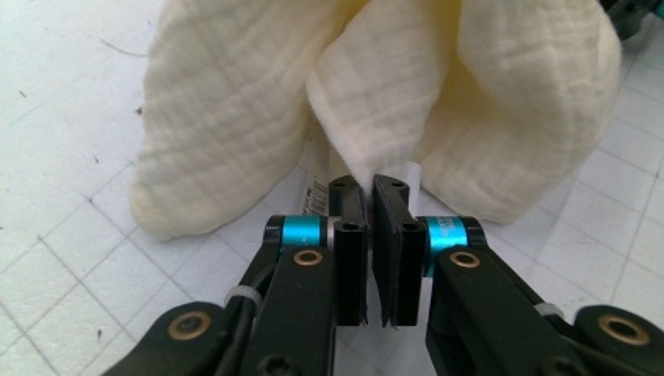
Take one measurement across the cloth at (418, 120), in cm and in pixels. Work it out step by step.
Physical span ≈ 13.6 cm
Opposite edges: (143, 120), (606, 120)
Span in pixels = 606 - 143 = 463 px
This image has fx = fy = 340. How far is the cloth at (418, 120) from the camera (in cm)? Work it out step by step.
Distance = focal length * physical span / span in pixels = 340 * 13.6 / 463 = 10.0 cm
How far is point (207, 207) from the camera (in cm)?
11.6
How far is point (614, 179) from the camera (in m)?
0.129
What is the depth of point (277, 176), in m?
0.124
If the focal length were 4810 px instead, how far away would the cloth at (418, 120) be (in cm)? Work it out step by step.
Distance = focal length * physical span / span in pixels = 4810 * 13.6 / 463 = 141.3 cm
